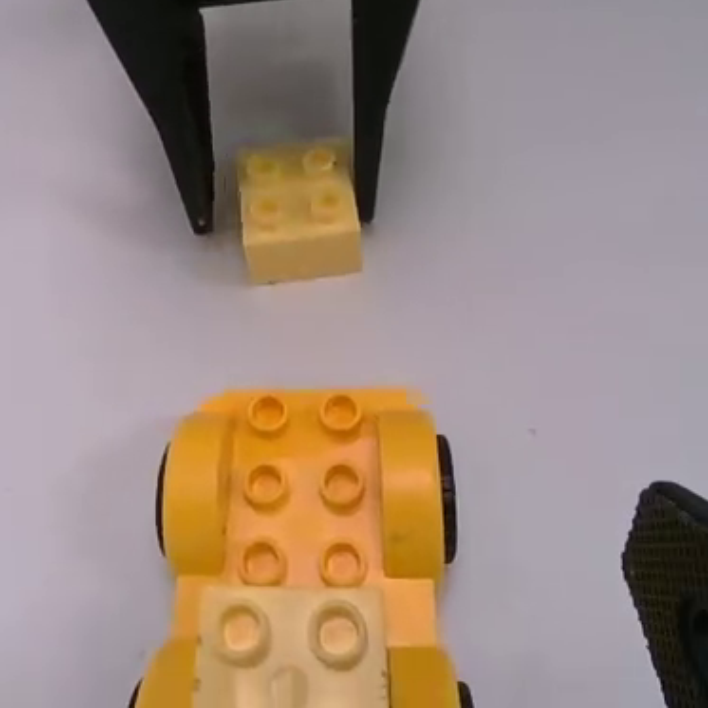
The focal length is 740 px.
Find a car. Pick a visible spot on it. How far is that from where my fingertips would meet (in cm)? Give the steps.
Where the fingertips would meet: pixel (274, 528), depth ≈ 9.5 cm
Car: pixel (306, 522), depth ≈ 15.1 cm
Ahead = object depth - fingertip depth = 15.1 - 9.5 = 5.6 cm
Right of the fingertips ≈ 0.7 cm
Down from the fingertips ≈ 1.9 cm
Distance = sqrt(ahead^2 + right^2 + down^2) = sqrt(5.6^2 + 0.7^2 + 1.9^2) = 6.0 cm
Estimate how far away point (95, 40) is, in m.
0.30
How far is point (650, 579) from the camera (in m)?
0.09
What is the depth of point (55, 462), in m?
0.19
